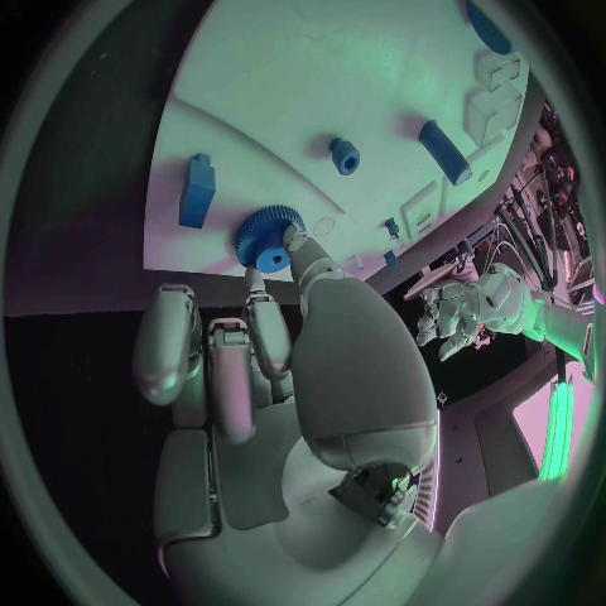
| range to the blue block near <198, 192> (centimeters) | 6 |
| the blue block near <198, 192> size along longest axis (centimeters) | 3 |
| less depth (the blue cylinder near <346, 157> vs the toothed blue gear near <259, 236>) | blue cylinder |
